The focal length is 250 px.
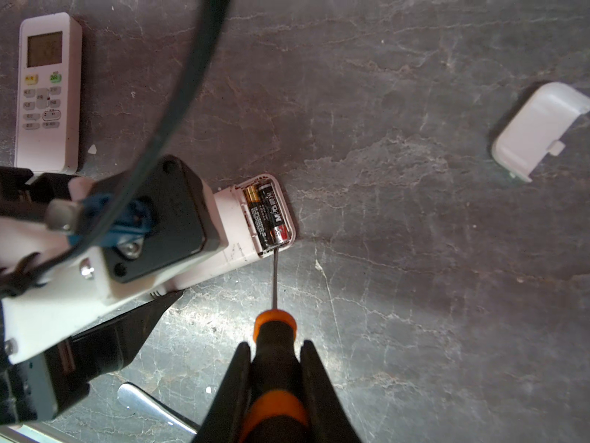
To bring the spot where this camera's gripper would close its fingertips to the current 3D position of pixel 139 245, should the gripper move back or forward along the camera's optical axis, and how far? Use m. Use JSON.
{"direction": "back", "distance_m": 0.022}

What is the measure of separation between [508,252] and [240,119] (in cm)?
20.6

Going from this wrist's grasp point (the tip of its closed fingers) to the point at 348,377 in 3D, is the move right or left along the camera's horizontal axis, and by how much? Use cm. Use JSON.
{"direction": "right", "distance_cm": 4.8}

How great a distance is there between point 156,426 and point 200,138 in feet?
0.730

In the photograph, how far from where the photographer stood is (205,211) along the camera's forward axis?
3.21 inches

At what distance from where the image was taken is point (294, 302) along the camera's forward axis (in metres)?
0.188

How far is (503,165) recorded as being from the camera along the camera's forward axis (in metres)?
0.174

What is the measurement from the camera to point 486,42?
0.591ft

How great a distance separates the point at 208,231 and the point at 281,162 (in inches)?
4.84

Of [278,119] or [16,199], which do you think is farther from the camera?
[278,119]

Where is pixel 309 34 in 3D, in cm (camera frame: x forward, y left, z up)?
(19.0, -1.1, 13.5)

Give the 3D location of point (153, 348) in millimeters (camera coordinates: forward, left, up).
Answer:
(197, 117, -98)

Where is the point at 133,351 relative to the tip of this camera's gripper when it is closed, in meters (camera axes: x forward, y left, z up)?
(0.029, 0.074, -0.016)

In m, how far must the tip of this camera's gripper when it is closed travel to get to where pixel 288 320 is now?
0.015

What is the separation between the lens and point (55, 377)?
9.2 cm

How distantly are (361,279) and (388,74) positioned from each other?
0.457ft

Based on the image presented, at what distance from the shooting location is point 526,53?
17.8 centimetres

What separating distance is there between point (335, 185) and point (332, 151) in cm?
2.3

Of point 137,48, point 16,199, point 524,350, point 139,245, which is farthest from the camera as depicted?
point 137,48

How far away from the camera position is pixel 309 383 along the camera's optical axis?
0.214 ft

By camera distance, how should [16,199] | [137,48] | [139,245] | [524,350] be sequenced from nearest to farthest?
[139,245]
[16,199]
[524,350]
[137,48]

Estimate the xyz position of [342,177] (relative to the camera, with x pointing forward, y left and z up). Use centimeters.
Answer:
(18.7, -3.3, 3.1)

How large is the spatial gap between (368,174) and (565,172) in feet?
0.392

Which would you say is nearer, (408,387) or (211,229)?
(211,229)

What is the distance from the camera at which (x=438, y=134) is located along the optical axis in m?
0.182

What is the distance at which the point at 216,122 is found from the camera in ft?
0.641

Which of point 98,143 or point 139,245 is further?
point 98,143
